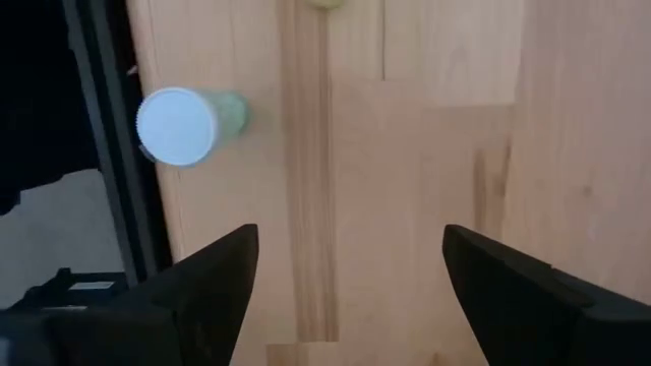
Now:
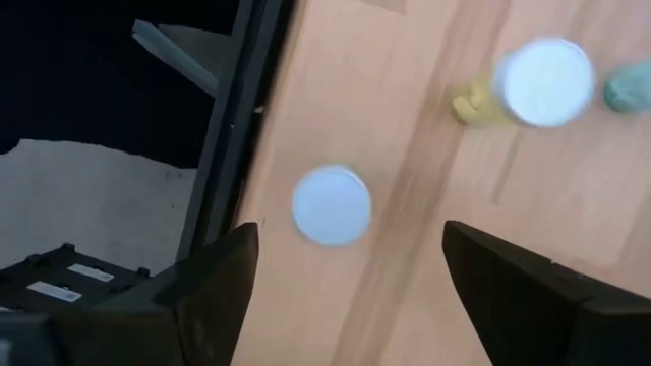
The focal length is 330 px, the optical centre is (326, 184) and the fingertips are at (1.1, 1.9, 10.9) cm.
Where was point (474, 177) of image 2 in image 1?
[354, 59]
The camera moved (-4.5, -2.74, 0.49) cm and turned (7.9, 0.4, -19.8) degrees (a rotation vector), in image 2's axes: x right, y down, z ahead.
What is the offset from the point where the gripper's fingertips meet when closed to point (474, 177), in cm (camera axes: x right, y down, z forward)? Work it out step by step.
Same point in image 1: (354, 59)
Lens distortion: small
With the camera's turn undone = (354, 59) rotated by (-7.9, -0.4, 19.8) degrees = (382, 124)
Parallax in x = 382 − 474 = -92 px
Pixels from centre = 382 − 326 = 56 px
Depth = (focal length × move right − pixels from centre × move ahead) ÷ parallax = (330 × (-4.5) − 56 × 0.49) ÷ (-92) = (-1485 − 27.44) ÷ (-92) = -1512.44 ÷ (-92) = 16.4 cm
Right of the camera = (x − centre x) × depth ÷ focal length = (474 − 326) × 16.4 ÷ 330 = 7.4 cm
Down from the camera = (y − centre y) × depth ÷ focal length = (177 − 184) × 16.4 ÷ 330 = -0.3 cm
From the fingertips = (right, down, depth) − fingertips = (7.4, -0.3, 16.4) − (1.1, 1.9, 10.9) = (6.3, -2.2, 5.5) cm
If I closed now, would that point be between the fingertips? no
